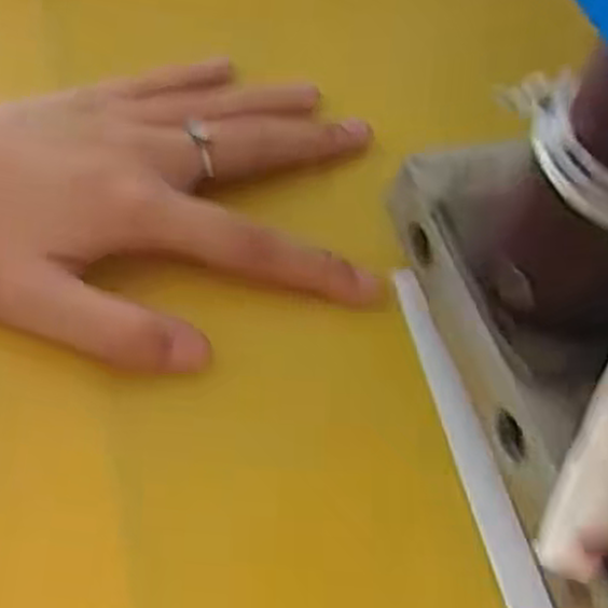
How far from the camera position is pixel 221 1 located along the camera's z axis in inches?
16.93

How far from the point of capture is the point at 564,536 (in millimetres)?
192

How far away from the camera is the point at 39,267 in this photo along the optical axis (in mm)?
227

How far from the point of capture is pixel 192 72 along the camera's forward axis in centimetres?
28.5

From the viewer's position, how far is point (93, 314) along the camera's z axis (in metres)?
0.230

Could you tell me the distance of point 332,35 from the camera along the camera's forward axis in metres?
0.467

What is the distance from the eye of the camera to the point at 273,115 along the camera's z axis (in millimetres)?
283

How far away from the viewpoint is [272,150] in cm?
28.0
